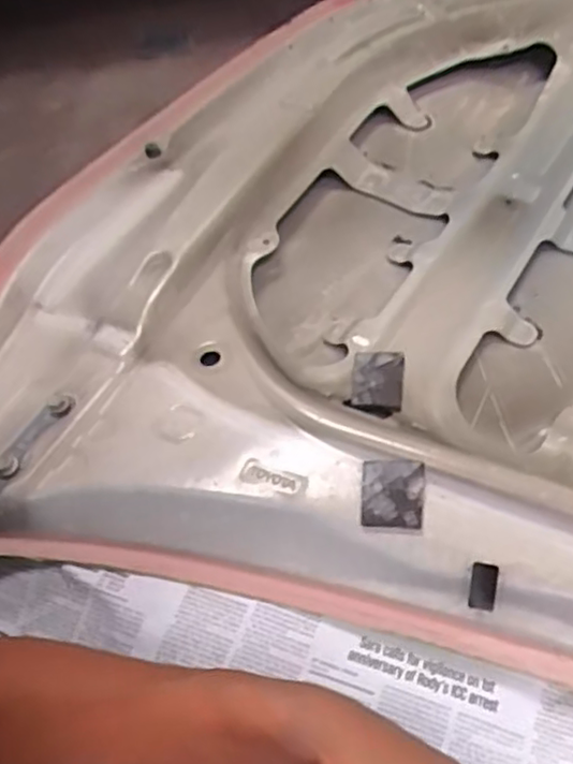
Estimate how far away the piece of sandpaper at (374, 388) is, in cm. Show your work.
Edge pixels: (378, 352), (378, 416)
Real size ≈ 5.4 cm
Apparent size = 416 - 352 = 64 px
Focal length ≈ 690 px
Depth = focal length × real size / apparent size = 690 × 5.4 / 64 = 58.2 cm
